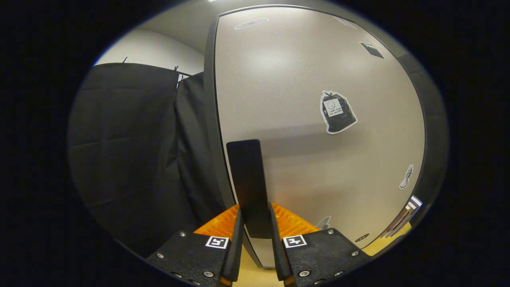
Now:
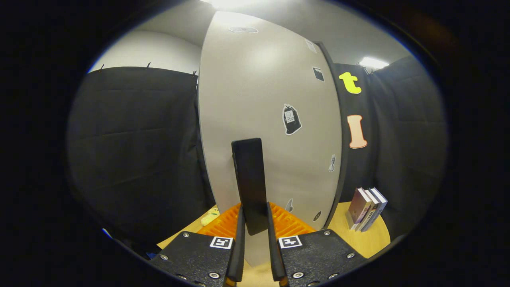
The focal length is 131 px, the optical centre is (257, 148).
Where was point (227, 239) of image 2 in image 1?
on the gripper
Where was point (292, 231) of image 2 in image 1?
on the gripper
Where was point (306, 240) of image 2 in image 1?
on the gripper
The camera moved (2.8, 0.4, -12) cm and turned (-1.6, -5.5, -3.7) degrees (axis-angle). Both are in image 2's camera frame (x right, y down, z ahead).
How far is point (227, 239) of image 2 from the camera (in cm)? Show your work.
Same point in image 1: it moves with the camera, so can't triangulate
Depth: about 7.0 cm
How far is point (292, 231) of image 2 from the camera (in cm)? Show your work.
Same point in image 1: it moves with the camera, so can't triangulate
Depth: about 8.6 cm
